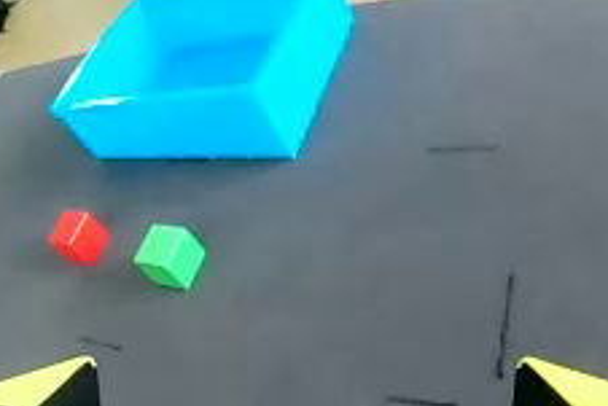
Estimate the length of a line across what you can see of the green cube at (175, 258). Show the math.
Actual size ≈ 4.5 cm
Edge pixels: (142, 239), (200, 273)
Size in the image = √((200 - 142)² + (273 - 239)²) = 67 px
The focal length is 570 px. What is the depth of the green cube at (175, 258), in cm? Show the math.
Distance from the camera = focal length × actual size / size in the image = 570 × 4.5 / 67 = 38.3 cm
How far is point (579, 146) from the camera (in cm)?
32.1
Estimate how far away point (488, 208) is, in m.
0.319
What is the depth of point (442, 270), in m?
0.304
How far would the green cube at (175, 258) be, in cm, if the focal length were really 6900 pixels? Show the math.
Distance from the camera = focal length × actual size / size in the image = 6900 × 4.5 / 67 = 463.4 cm
